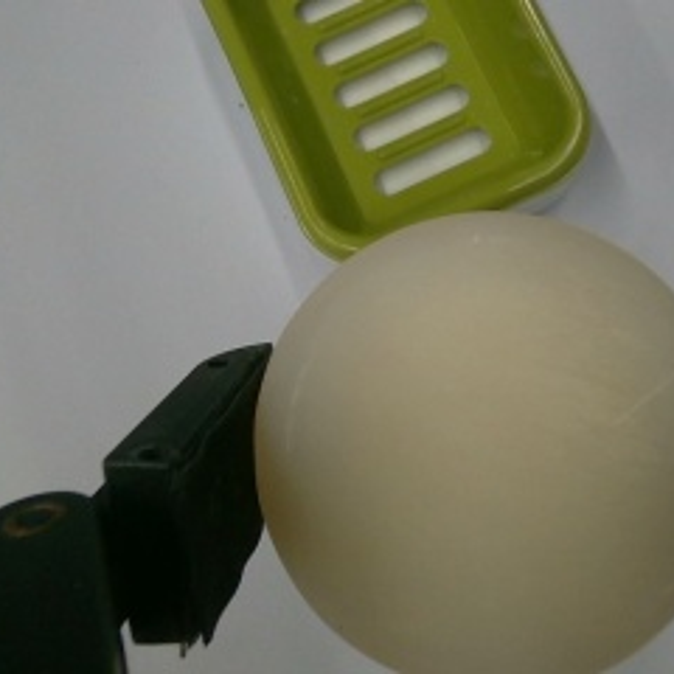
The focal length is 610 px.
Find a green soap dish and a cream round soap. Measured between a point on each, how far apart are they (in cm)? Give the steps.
Green soap dish: pixel (414, 94), depth ≈ 21.3 cm
Cream round soap: pixel (498, 428), depth ≈ 7.3 cm
Offset across the image ≈ 9.6 cm
Depth offset = 21.3 − 7.3 = 14.0 cm
Total distance = √(offset across the image² + depth offset²) = √(9.6² + 14.0²) = 17.0 cm
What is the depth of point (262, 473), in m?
0.082
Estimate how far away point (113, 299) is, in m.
0.221
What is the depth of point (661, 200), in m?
0.214
